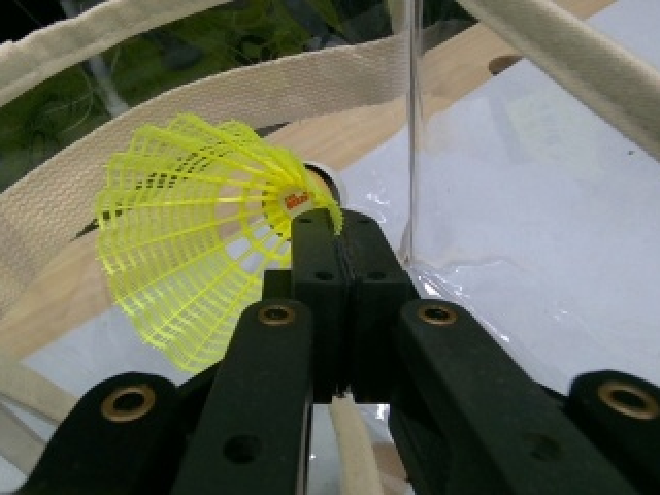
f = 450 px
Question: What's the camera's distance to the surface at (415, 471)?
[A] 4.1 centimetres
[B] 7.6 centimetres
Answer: B

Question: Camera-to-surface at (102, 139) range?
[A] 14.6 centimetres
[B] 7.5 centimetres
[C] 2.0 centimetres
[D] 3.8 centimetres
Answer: A

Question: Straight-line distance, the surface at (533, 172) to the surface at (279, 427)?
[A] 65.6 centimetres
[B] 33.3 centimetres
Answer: B

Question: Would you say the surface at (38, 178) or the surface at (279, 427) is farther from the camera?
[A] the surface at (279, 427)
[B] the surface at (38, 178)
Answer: B

